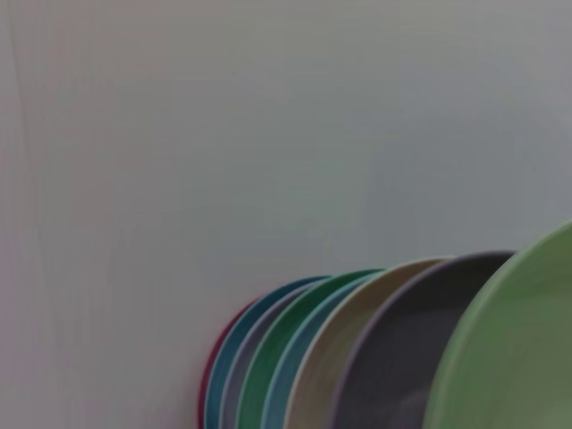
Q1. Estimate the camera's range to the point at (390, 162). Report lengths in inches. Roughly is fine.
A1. 17

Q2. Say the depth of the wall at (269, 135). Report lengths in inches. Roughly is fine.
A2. 18

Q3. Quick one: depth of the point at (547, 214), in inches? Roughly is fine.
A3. 17

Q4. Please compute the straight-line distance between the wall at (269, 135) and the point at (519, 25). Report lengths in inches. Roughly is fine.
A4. 9

